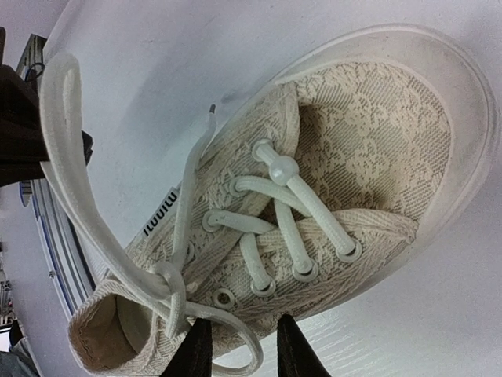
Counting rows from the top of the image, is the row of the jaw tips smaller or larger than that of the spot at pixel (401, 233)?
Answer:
larger
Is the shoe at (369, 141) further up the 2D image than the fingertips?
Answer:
yes
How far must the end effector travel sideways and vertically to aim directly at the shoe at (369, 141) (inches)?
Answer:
right 1.7, then up 2.5
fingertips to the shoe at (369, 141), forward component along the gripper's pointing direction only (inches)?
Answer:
1.1
